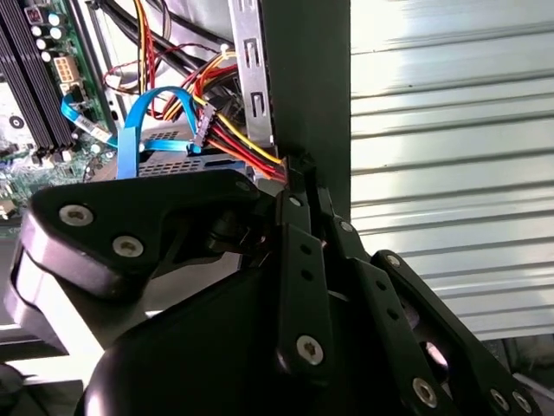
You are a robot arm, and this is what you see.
From the viewpoint of this photo, the point at [127, 55] is 28.9 centimetres away.
The depth at the point at [328, 120] is 15.7 centimetres.
From the point at [328, 120] to the point at [344, 185] it is 3.6 centimetres.
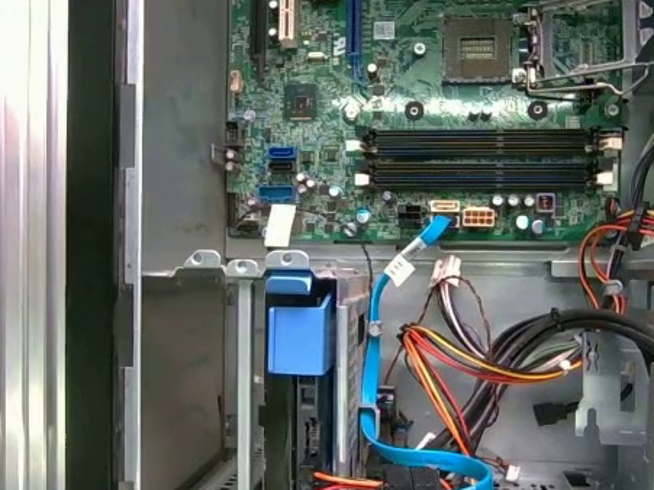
From the viewpoint of this photo, the point at [306, 244] is 36.7 centimetres away.
The depth at the point at [55, 145] is 41.9 centimetres.
From the point at [373, 324] to the point at [206, 347] it is 11.4 centimetres.
